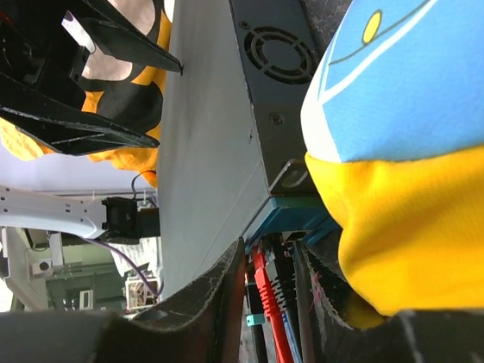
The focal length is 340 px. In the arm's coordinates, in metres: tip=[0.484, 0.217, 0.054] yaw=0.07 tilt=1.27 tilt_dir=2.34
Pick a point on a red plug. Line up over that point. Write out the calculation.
Red plug: at (261, 275)
Going straight down, the gripper lands at: (274, 249)
Error right in the image ≈ -0.013 m
Error up in the image ≈ -0.014 m
Image right, in the arm's axes = (cos(yaw), sin(yaw)) = (cos(0.07), sin(0.07)) = (0.998, 0.070)
Image up, in the arm's axes = (-sin(yaw), cos(yaw)) = (-0.070, 0.998)
Move = error right × image right + error up × image up = -0.013 × (0.998, 0.070) + (-0.014) × (-0.070, 0.998) = (-0.012, -0.015) m
Goal = tip + move = (0.484, 0.217) + (-0.012, -0.015) = (0.472, 0.202) m
Length of the move = √((-0.012)² + (-0.015)²) = 0.019 m
Lined up to begin with (within 0.02 m)? 0.019 < 0.02, so yes
